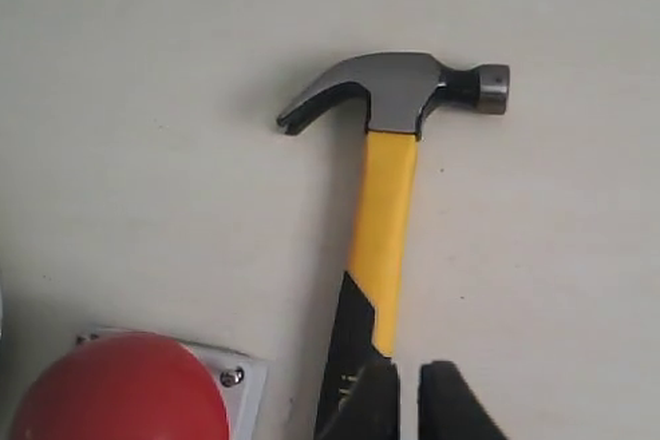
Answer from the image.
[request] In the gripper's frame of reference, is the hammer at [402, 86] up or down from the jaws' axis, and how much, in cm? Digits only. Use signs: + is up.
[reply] 3
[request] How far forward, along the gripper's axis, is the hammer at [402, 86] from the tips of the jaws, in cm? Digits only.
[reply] 21
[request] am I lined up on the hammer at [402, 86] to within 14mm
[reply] no
